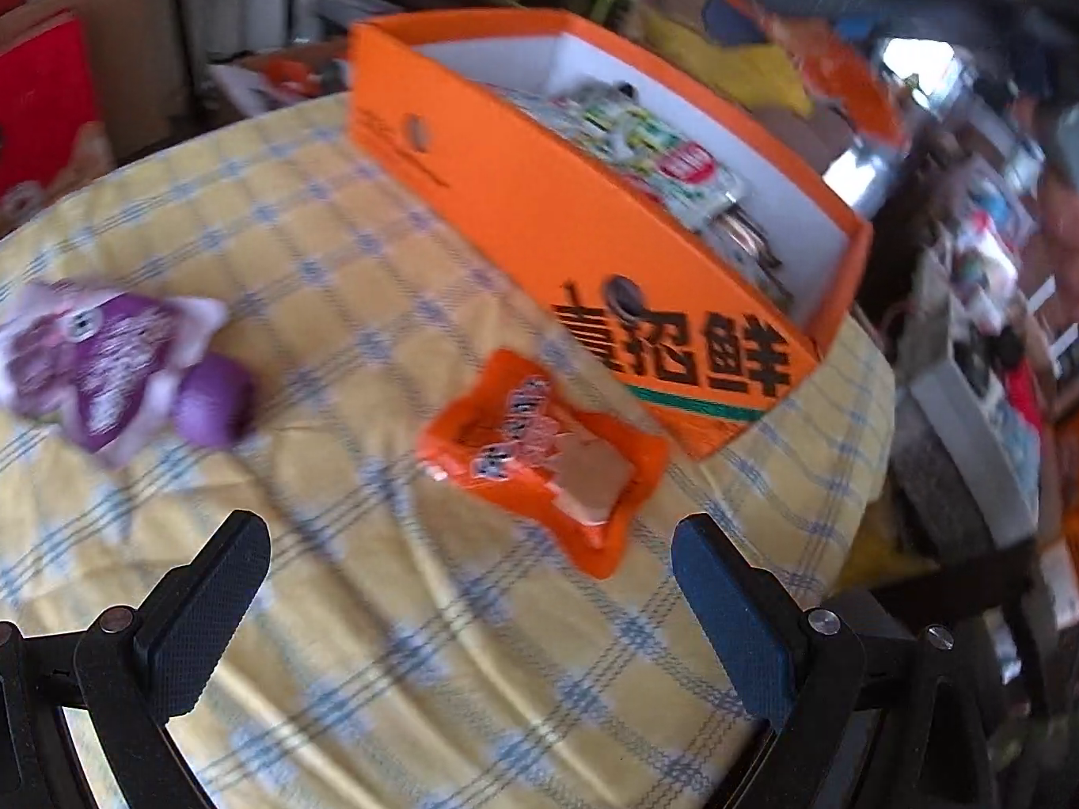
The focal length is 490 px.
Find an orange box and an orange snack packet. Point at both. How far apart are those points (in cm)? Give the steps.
Orange box: at (708, 355), depth ~ 14.9 cm
Orange snack packet: at (550, 461), depth ~ 15.8 cm
Difference across the image ~ 6.4 cm
Depth difference = 15.8 - 14.9 = 0.9 cm
Distance = sqrt(difference across the image**2 + depth difference**2) = sqrt(6.4**2 + 0.9**2) = 6.5 cm
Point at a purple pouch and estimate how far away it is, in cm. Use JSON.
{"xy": [101, 362], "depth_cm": 13.5}
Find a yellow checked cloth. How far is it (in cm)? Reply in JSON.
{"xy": [427, 708], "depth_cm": 11.8}
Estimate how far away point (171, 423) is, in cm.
14.8
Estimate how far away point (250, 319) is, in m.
0.18
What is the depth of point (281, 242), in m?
0.20
